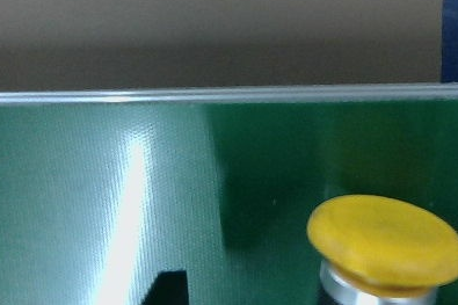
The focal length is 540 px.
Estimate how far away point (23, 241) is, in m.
0.166
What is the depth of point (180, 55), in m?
0.225
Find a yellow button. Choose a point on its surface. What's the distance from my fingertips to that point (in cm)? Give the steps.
Where the fingertips would meet: at (348, 278), depth ≈ 16.0 cm
Yellow button: at (390, 246), depth ≈ 13.8 cm
Forward = object depth - fingertip depth = 13.8 - 16.0 = -2.2 cm
Right of the fingertips ≈ 0.9 cm
Down from the fingertips ≈ -1.6 cm
Distance = √(forward² + right² + down²) = √((-2.2)² + 0.9² + (-1.6)²) = 2.9 cm
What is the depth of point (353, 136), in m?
0.154
